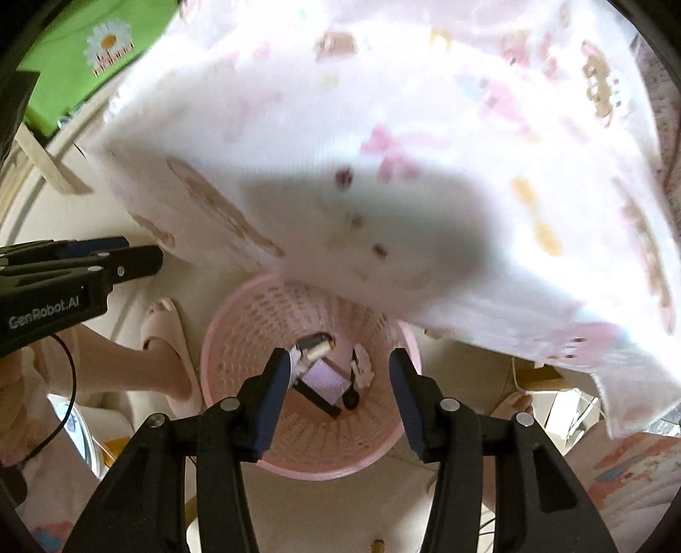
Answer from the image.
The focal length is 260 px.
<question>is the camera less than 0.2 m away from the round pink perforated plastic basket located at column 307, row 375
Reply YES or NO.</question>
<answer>NO</answer>
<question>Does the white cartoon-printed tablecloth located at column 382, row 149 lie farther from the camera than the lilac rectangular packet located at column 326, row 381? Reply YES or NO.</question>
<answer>NO</answer>
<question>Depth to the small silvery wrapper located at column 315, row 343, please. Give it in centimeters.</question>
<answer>roughly 47.6 cm</answer>
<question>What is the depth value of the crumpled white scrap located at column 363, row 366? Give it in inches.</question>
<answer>roughly 17.7 in</answer>
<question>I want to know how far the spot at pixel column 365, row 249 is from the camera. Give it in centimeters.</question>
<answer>roughly 10.0 cm</answer>
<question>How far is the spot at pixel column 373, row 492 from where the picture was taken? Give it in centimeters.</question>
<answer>roughly 37.4 cm</answer>
